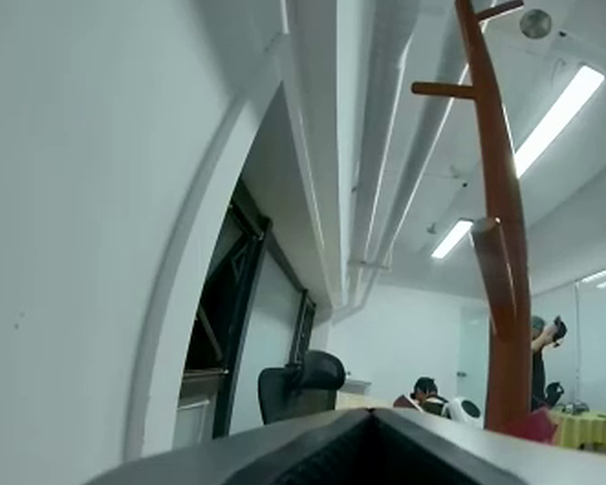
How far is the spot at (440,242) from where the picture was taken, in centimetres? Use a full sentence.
The spot at (440,242) has a depth from the camera of 407 centimetres.
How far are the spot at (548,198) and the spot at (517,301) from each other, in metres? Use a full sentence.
The distance separating the spot at (548,198) and the spot at (517,301) is roughly 4.00 metres.
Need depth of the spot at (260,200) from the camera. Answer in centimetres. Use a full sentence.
The spot at (260,200) is at a depth of 143 centimetres.
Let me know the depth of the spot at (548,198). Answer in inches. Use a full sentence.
The distance from the camera to the spot at (548,198) is 107 inches.
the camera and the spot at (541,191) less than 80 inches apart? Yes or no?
No.
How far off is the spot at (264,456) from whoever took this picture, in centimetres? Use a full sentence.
In this image, the depth of the spot at (264,456) is roughly 7 centimetres.
